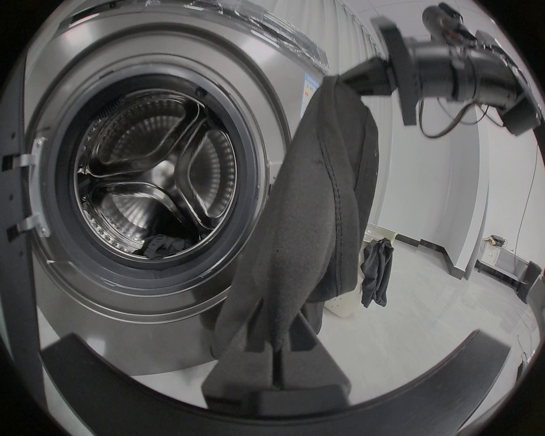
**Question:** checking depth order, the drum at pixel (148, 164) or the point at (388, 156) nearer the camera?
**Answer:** drum at pixel (148, 164)

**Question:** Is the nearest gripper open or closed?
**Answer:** It looks closed on the dark grey cloth.

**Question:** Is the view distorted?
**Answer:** Yes, it has strong fisheye distortion with dark, rounded corners.

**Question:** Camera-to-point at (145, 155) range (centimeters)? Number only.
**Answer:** 32

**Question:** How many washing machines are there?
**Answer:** One

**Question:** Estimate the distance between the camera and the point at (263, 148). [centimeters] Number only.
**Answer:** 23

